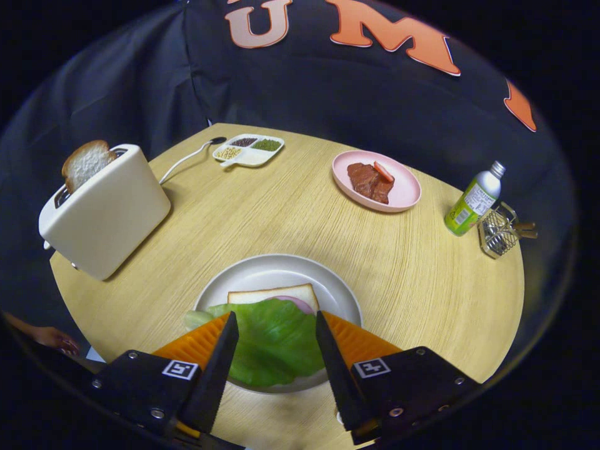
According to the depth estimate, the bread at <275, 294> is 22.9 centimeters from the camera.
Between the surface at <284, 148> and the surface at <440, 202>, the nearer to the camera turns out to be the surface at <440, 202>.
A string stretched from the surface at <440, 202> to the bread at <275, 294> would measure 43.3 centimeters.
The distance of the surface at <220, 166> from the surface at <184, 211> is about 17.1 centimeters.
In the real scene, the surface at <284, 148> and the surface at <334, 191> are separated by 22.7 centimeters, point to point.
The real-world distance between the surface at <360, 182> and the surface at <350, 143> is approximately 32.0 centimeters.
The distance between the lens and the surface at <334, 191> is 39.6 centimeters.
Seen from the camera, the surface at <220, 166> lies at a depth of 44.9 centimeters.
